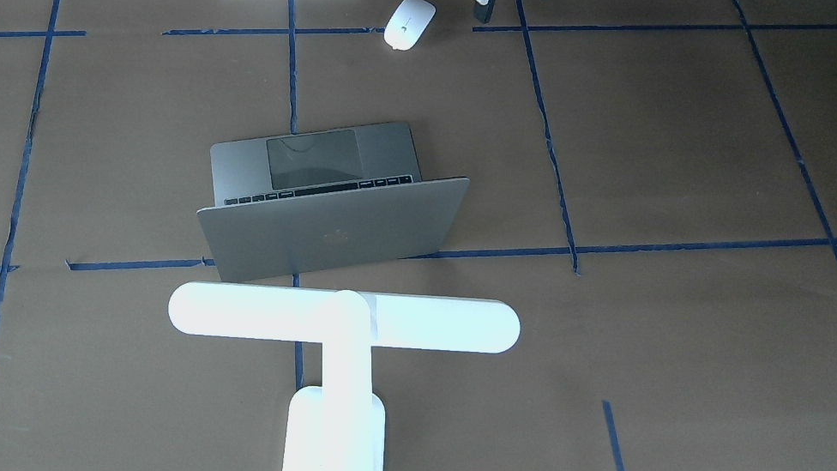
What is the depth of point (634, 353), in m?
0.803
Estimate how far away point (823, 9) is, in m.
1.072
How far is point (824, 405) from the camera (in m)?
0.785
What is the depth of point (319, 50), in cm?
98.0
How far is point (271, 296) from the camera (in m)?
0.466
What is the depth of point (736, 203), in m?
0.904
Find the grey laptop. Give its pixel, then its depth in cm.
(313, 202), 65.4 cm
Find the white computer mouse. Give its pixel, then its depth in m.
(409, 21), 0.986 m
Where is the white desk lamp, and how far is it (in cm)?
(334, 437), 42.2 cm
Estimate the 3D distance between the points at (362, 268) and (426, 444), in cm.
24.2
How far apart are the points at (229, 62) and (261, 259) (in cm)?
37.2
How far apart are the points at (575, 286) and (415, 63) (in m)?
0.426
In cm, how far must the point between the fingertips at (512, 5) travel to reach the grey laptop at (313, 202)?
31.8
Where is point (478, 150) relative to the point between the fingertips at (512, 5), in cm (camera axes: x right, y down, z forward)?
2.2, 14.9, 25.0
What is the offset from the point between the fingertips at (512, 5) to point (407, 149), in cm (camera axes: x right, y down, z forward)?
-9.0, 14.8, 23.7
